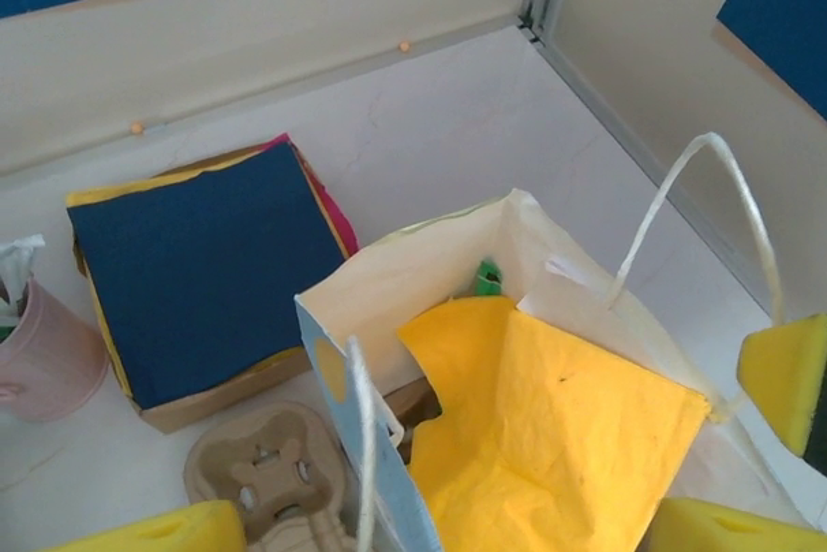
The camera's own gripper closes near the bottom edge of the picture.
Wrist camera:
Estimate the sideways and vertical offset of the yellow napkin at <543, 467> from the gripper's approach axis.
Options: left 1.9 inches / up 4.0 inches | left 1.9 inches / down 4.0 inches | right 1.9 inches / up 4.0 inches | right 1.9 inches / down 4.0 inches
right 1.9 inches / down 4.0 inches
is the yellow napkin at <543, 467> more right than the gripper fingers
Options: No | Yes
Yes
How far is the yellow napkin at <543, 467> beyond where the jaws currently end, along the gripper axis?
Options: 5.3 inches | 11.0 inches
5.3 inches
